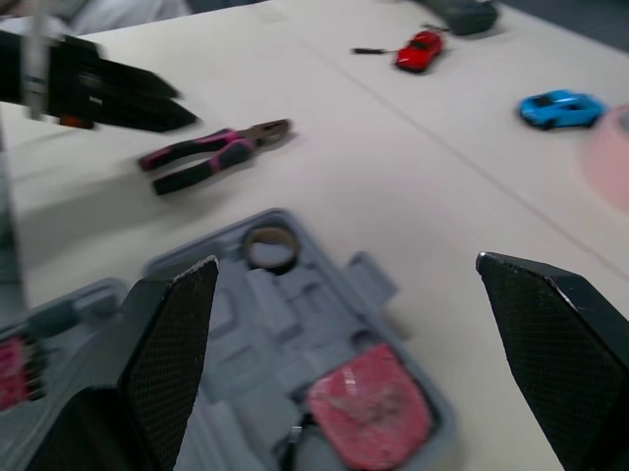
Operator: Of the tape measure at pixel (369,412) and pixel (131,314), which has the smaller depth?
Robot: pixel (131,314)
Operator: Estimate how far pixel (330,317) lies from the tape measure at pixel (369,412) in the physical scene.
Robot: roughly 68 millimeters
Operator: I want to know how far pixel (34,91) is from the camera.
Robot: roughly 261 millimeters
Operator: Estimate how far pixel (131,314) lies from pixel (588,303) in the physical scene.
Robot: roughly 80 millimeters
